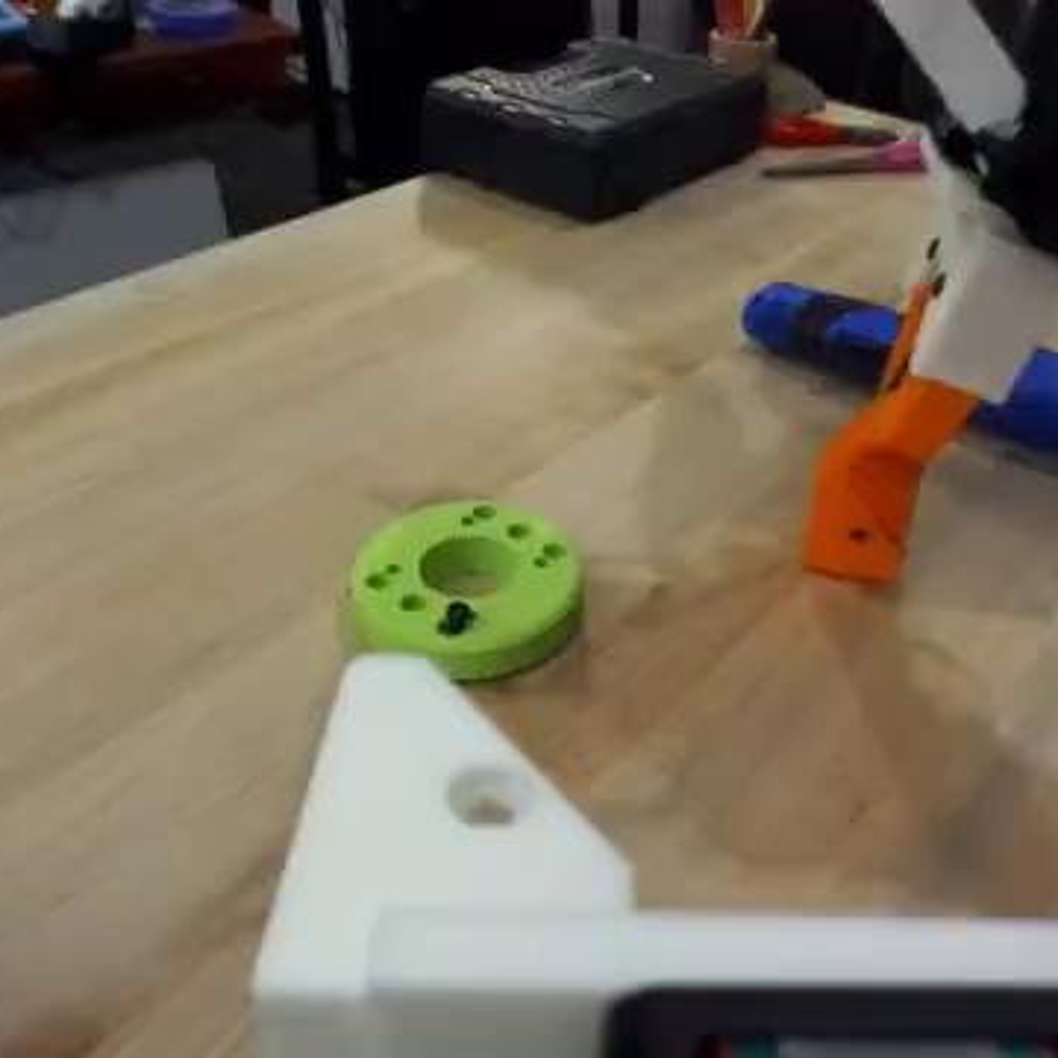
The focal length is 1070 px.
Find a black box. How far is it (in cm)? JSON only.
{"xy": [595, 116], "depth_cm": 73.3}
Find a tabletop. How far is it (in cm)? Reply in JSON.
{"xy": [756, 662], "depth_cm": 40.9}
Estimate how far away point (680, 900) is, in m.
0.33
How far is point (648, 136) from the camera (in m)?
0.74
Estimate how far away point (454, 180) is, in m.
0.79
